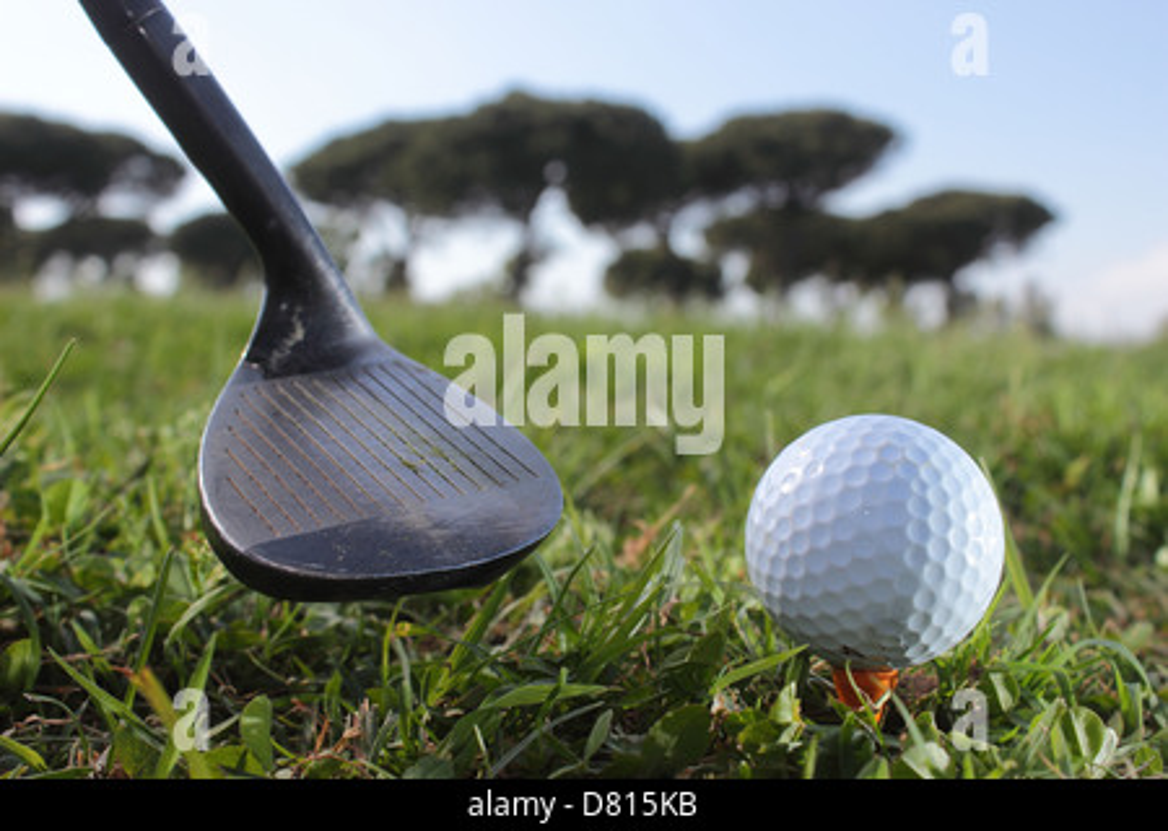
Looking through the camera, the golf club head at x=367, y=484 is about 9 in away.
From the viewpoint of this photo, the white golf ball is 9 in away.
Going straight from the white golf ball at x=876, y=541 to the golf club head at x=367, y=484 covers 3 in.
